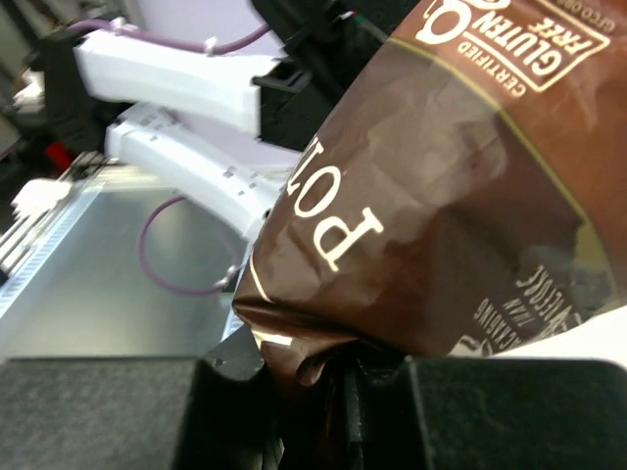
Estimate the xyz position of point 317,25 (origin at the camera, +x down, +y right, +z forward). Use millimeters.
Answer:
(-155, 0, 276)

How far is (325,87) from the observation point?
0.298 metres

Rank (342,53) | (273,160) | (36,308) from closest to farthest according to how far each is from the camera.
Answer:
(342,53) → (36,308) → (273,160)

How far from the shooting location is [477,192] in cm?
8.3

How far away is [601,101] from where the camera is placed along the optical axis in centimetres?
8.3

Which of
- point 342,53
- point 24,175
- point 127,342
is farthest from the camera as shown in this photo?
point 24,175

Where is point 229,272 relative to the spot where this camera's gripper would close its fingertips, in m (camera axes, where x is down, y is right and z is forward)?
(0.030, -0.127, 0.414)

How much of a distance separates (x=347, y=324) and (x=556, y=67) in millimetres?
74

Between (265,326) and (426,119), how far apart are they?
60 mm

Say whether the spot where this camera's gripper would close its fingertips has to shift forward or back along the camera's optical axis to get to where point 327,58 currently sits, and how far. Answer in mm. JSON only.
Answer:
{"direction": "forward", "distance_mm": 150}

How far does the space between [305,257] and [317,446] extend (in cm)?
4.4

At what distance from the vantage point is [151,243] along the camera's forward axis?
641mm

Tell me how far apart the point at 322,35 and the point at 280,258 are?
9.68 inches

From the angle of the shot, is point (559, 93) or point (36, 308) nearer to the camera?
point (559, 93)

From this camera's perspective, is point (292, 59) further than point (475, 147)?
Yes

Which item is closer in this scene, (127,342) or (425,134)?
(425,134)

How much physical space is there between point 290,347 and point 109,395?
0.053m

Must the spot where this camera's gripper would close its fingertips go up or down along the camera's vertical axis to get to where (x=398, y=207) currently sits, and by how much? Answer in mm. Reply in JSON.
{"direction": "up", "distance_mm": 26}

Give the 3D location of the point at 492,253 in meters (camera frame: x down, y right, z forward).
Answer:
(0.003, 0.042, 0.091)

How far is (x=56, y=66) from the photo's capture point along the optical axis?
0.350m

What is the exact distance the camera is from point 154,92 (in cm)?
35.5

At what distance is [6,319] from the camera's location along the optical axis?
1.786 feet

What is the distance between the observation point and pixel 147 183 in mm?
775

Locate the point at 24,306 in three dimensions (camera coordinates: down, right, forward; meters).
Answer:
(0.100, -0.433, 0.561)

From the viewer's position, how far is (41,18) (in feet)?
3.416

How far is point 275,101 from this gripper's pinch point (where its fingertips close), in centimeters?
21.4

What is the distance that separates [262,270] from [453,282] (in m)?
0.045
